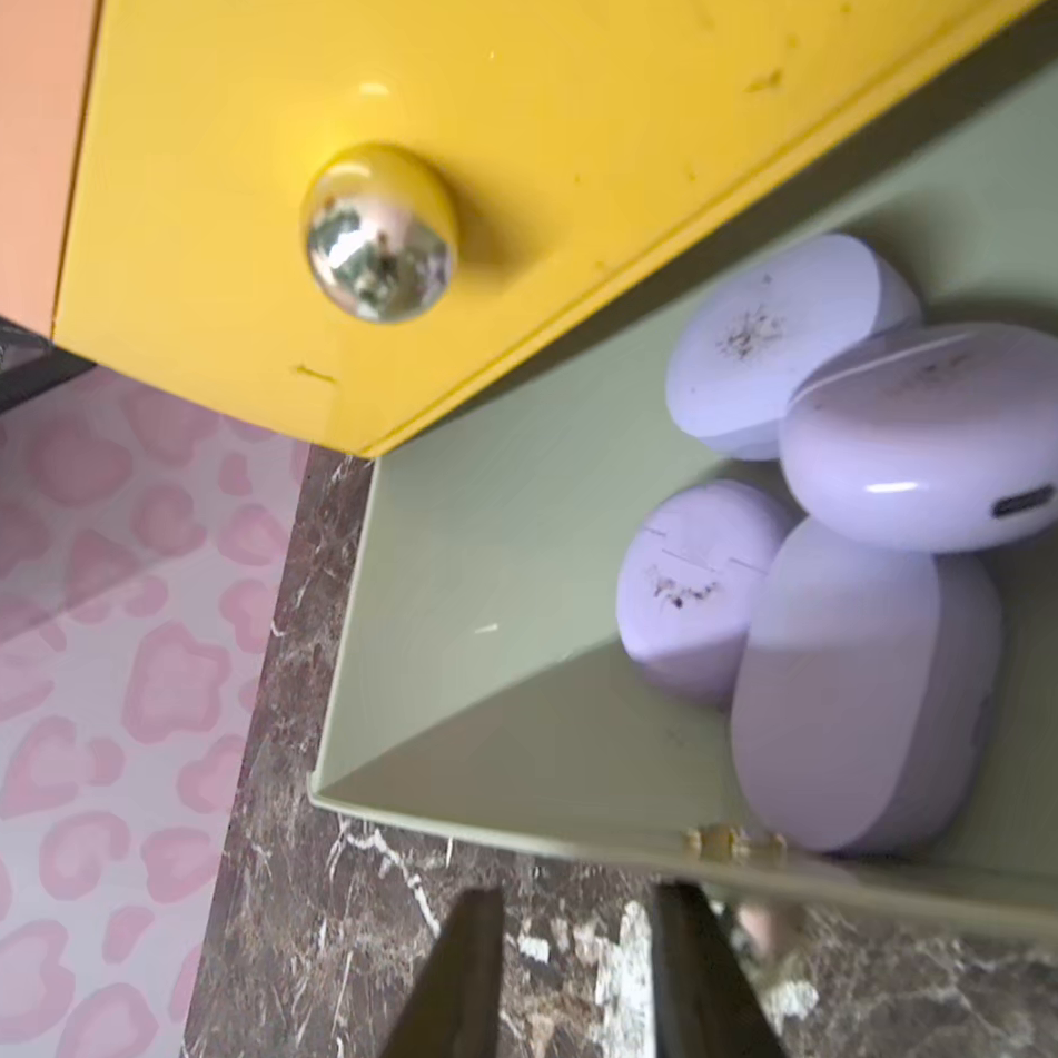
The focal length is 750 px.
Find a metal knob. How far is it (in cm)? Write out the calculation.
Pixel: (384, 239)
Edge pixels: (305, 242), (456, 226)
Span in the image = √((456 - 305)² + (242 - 226)²) = 152 px
True span ≈ 2.0 cm
Distance = focal length · true span / span in the image = 750 · 2.0 / 152 = 9.9 cm
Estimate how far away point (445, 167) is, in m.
0.102
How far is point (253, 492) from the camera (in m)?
0.681
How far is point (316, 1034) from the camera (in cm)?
36.8
